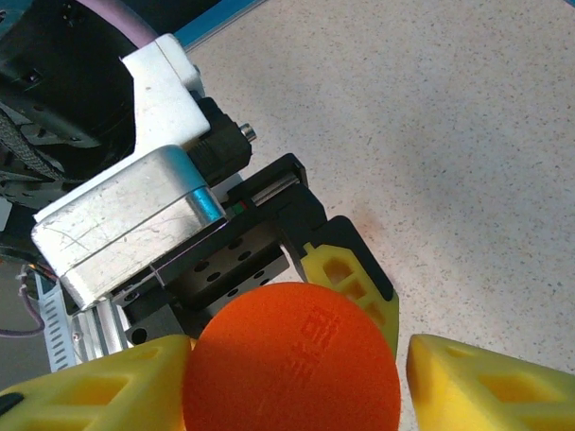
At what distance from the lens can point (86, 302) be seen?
3.50 inches

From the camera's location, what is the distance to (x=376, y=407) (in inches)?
3.12

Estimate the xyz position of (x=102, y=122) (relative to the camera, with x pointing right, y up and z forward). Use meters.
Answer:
(-0.083, 0.042, 0.168)

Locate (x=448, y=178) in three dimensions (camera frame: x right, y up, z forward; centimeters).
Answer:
(19.5, 4.5, 44.2)

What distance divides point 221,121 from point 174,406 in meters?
0.072

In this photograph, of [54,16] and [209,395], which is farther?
[54,16]

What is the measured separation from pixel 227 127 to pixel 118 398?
0.069 meters

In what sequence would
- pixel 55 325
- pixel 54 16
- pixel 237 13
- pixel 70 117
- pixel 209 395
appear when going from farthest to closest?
pixel 237 13, pixel 55 325, pixel 70 117, pixel 54 16, pixel 209 395

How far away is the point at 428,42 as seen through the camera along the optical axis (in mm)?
514

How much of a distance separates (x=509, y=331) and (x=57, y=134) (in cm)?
41.7

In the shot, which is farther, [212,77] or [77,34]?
[212,77]

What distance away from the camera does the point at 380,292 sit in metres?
0.144

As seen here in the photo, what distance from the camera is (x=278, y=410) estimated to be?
3.10 inches

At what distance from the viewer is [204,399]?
80 millimetres

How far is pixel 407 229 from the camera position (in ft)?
1.429

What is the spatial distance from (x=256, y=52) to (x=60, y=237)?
57.9cm

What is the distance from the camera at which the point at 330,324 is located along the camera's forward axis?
0.086m

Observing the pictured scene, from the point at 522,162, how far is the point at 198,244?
1.378 ft

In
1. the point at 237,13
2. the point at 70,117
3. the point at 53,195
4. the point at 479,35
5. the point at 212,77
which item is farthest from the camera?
the point at 237,13

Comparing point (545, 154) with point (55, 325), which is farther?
point (55, 325)

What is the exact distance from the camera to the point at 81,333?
1.676ft

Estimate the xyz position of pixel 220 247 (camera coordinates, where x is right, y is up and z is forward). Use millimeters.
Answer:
(-27, -13, 149)

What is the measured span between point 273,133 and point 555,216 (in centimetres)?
36.3
